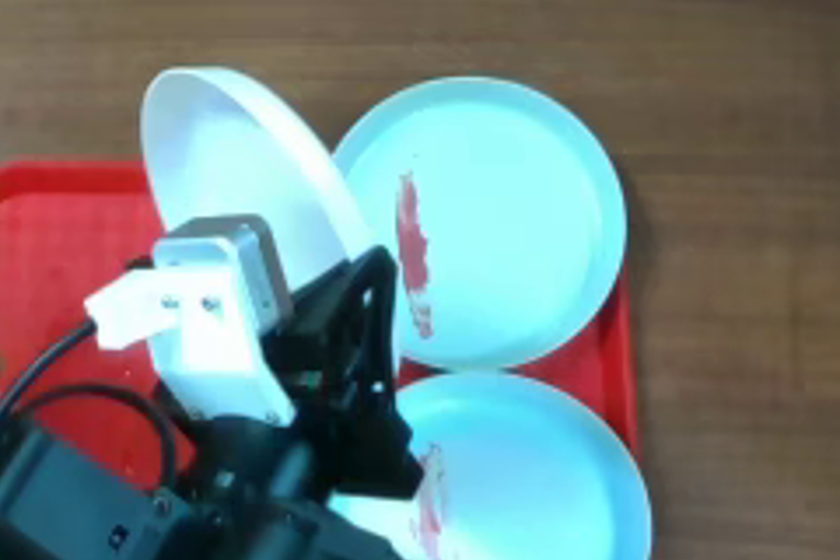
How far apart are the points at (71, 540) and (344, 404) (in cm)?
11.4
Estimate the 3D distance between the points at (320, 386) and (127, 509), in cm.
9.0
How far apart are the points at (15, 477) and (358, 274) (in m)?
0.188
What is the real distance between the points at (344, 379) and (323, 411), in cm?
1.5
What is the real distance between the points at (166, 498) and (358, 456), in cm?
9.0
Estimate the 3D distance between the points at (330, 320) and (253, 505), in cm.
12.4
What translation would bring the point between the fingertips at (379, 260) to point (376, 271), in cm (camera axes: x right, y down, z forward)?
-0.2, 0.6, -1.1
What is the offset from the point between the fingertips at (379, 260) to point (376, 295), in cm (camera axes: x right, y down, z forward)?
-0.2, 1.6, -0.8
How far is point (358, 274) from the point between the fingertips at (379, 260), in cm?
2.6
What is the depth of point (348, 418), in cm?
58.7
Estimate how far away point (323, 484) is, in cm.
61.3
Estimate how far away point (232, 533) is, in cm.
52.5
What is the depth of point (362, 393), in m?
0.590
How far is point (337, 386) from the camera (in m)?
0.584
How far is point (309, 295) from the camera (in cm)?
64.6
